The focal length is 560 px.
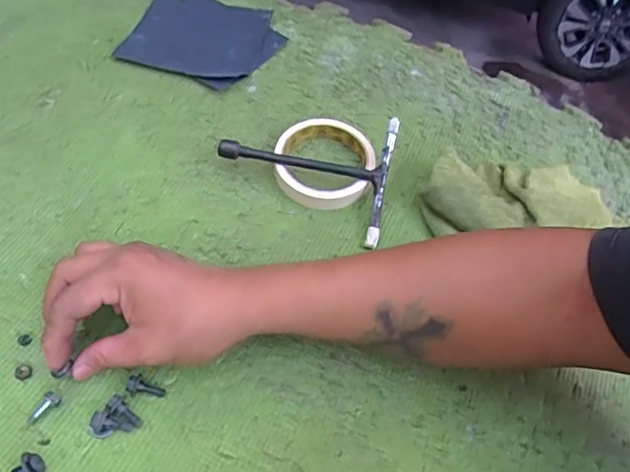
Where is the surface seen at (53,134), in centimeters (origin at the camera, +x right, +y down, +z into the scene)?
(-24.7, -9.6, 52.4)

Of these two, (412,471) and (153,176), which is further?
(153,176)

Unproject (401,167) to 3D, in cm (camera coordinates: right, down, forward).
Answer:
(8.3, -6.6, 53.2)

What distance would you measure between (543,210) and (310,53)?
0.300 meters

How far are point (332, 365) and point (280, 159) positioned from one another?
0.187 metres

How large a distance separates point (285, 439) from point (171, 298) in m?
0.126

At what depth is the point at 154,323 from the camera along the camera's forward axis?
36.0 cm

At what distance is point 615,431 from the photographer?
43.7 centimetres

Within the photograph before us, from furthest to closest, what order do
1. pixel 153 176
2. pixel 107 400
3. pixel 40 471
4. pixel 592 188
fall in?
pixel 592 188
pixel 153 176
pixel 107 400
pixel 40 471

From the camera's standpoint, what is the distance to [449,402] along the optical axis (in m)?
0.420

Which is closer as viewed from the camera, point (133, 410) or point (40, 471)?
point (40, 471)

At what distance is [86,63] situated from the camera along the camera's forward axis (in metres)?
0.581

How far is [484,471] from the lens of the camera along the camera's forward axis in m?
0.393

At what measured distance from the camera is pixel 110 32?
0.606m

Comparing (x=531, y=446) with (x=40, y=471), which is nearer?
(x=40, y=471)

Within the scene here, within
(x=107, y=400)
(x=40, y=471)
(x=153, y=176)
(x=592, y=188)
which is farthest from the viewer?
(x=592, y=188)

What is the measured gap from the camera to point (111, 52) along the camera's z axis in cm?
58.5

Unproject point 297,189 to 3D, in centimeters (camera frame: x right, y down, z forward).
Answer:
(-1.6, -4.1, 48.6)

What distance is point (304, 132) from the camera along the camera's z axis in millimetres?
526

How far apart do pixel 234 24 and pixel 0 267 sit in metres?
0.359

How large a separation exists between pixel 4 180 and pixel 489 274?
414 millimetres

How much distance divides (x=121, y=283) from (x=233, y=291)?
0.235ft

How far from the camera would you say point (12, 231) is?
0.456 m
